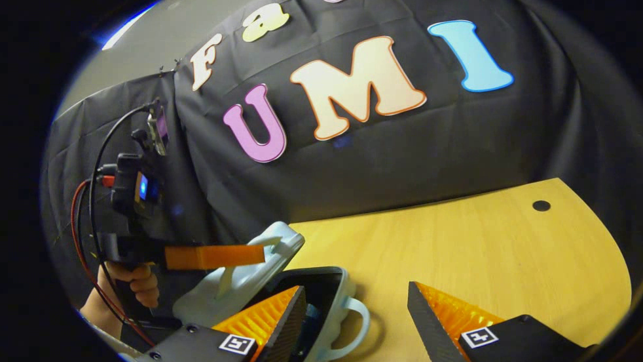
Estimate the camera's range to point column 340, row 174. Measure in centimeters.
72.9 cm
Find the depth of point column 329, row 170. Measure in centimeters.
73.9 cm
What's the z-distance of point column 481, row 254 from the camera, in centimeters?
34.4 cm
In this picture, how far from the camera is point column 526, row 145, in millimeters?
424 mm
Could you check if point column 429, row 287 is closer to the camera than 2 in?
nope
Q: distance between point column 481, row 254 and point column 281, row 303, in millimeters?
457 mm
